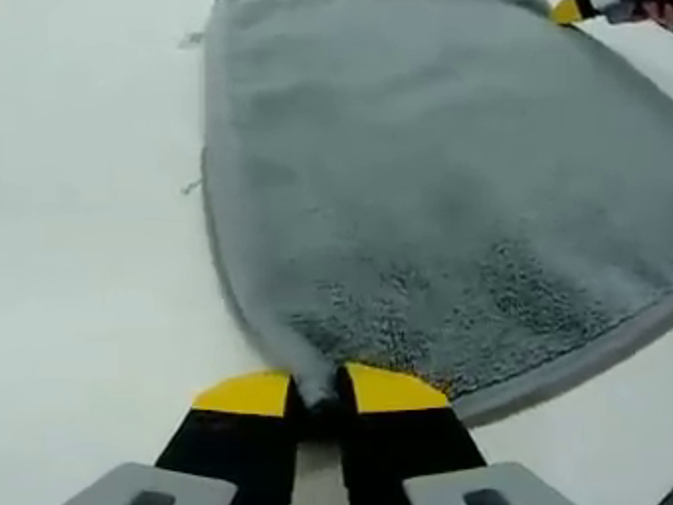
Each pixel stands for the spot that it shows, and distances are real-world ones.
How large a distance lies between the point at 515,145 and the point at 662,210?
0.300 ft

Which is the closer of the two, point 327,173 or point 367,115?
point 327,173

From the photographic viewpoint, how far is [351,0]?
0.319 metres

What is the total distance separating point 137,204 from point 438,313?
0.441 feet

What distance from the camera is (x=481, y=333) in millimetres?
136

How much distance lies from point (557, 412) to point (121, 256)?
0.176m

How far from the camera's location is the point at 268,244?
0.509 feet

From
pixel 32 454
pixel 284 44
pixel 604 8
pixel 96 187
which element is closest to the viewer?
pixel 32 454

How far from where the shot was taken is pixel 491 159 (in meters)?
0.191

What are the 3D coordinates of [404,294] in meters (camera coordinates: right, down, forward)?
(0.024, 0.015, 0.145)

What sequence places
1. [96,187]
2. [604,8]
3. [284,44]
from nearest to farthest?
[96,187] → [284,44] → [604,8]

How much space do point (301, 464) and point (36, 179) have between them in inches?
7.30

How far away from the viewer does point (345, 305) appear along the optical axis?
0.142 m

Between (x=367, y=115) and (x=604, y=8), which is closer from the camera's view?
(x=367, y=115)

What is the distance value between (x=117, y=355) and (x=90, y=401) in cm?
2.0

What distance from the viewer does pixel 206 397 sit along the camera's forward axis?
0.095 metres

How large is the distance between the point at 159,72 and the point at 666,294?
12.36 inches

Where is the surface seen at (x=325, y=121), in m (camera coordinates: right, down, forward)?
(-0.006, -0.065, 0.203)

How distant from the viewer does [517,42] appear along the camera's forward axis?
0.290 m

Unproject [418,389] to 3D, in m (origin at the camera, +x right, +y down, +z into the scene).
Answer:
(0.020, 0.035, 0.100)

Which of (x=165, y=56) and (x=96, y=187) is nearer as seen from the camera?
(x=96, y=187)

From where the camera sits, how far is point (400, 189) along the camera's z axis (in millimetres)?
177

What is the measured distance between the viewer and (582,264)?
0.152 meters
